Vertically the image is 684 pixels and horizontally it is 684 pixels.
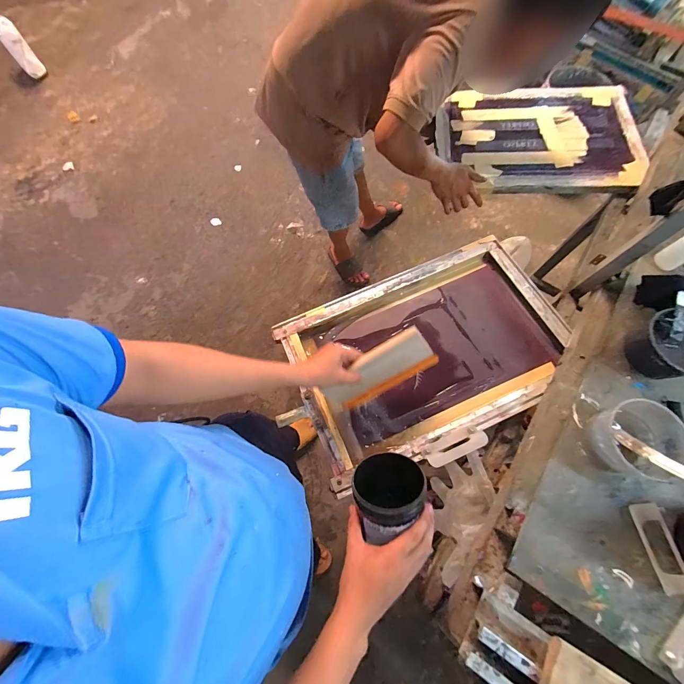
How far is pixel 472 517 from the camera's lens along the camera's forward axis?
0.61 metres

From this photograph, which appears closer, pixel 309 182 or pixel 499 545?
pixel 499 545

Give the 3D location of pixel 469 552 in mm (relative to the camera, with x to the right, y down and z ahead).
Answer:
(215, 356, 558)

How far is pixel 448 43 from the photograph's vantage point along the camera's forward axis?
612mm

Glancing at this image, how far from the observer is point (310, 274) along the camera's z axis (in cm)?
167.9

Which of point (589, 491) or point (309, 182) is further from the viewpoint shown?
point (309, 182)

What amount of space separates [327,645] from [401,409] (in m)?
0.41

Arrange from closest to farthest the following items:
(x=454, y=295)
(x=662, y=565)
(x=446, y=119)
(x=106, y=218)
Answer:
1. (x=662, y=565)
2. (x=454, y=295)
3. (x=446, y=119)
4. (x=106, y=218)

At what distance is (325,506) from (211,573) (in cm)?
113.2

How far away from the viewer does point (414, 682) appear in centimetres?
108.3

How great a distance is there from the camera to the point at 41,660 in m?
0.16

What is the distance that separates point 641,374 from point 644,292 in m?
0.15

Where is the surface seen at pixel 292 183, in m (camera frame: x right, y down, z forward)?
(-0.261, -0.837, 1.744)

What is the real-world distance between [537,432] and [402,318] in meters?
0.35

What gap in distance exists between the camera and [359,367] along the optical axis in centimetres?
60.1

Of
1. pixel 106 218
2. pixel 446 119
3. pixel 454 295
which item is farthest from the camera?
pixel 106 218

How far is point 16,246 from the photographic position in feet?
5.19

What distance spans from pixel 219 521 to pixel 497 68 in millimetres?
1668

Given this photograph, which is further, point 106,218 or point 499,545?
point 106,218

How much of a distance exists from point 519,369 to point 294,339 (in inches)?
19.46

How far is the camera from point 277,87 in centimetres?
82.4

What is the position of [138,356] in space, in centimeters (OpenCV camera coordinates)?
(-25.2, 1.8, 40.9)

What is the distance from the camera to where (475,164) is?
0.88 meters
